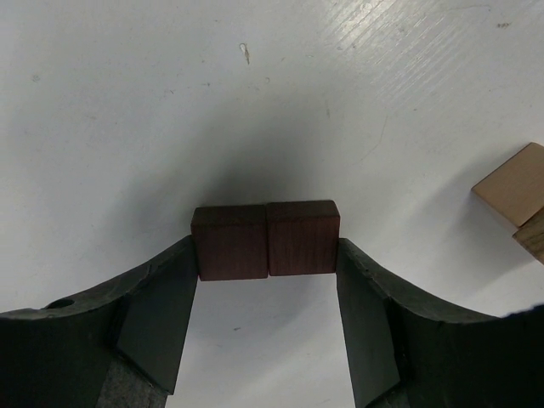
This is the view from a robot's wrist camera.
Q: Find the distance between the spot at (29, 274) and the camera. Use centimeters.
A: approximately 15.5 centimeters
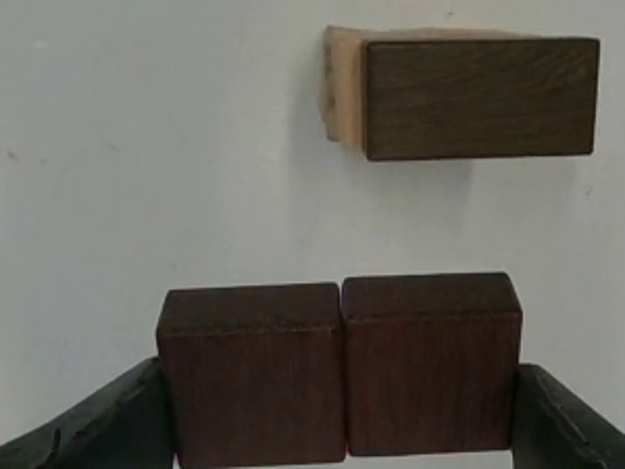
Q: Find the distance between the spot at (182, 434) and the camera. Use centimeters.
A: approximately 14.0 centimeters
